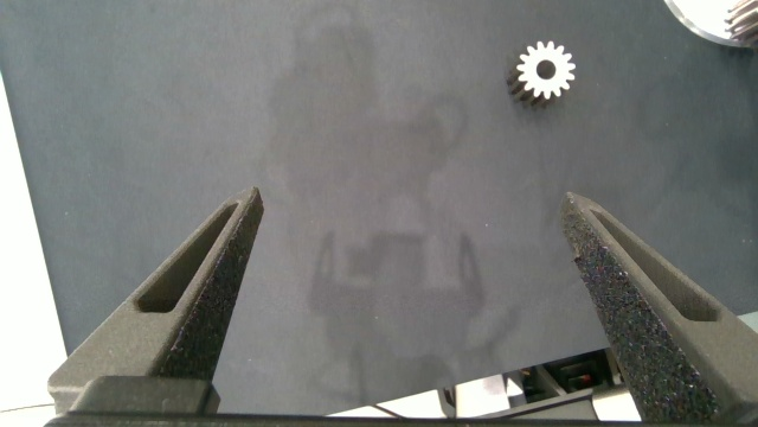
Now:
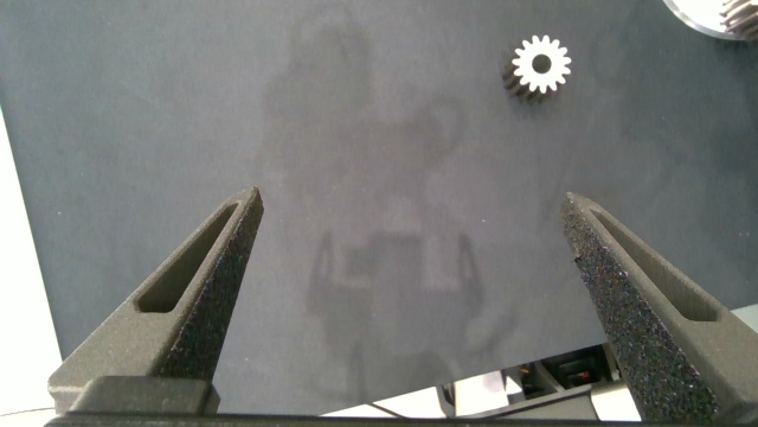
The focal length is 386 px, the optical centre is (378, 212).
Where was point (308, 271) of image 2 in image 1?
[312, 272]
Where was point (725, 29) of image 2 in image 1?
[730, 35]
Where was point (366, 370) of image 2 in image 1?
[368, 372]
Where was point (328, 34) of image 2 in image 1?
[334, 38]
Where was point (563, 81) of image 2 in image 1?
[567, 87]
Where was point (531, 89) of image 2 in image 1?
[535, 95]
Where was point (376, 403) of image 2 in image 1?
[378, 405]
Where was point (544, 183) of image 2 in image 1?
[547, 187]
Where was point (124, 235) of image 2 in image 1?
[130, 235]
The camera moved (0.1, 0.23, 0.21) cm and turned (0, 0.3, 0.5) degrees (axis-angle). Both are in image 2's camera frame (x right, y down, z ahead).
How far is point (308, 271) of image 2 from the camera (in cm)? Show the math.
In image 1: (312, 272)
Lens distortion: small
Without the rotation = (312, 272) rotated by (0, -0.3, -0.5) degrees = (310, 273)
Disparity in x = 310 − 308 = 2 px, too small to triangulate
Estimated depth ≈ 30.1 cm
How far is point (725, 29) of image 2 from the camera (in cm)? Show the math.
In image 1: (730, 35)
Lens distortion: small
Without the rotation = (730, 35) rotated by (0, -0.3, -0.5) degrees = (725, 33)
Disparity in y = 33 − 29 = 4 px, too small to triangulate
Estimated depth ≈ 29.9 cm
